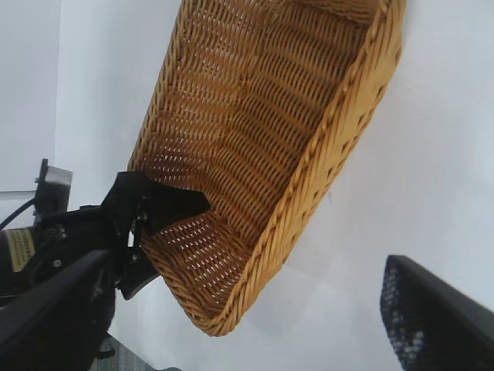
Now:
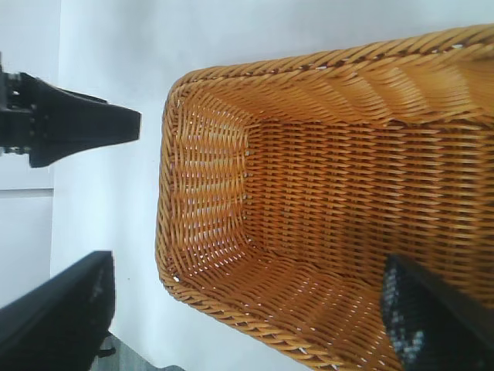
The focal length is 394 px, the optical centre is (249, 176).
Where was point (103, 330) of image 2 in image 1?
on the gripper
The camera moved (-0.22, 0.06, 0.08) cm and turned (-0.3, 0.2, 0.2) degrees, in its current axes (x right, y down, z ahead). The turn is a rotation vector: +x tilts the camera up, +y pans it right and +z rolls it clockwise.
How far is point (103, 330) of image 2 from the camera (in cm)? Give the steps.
Match in image 1: it moves with the camera, so can't triangulate
Estimated depth ≈ 11.3 cm
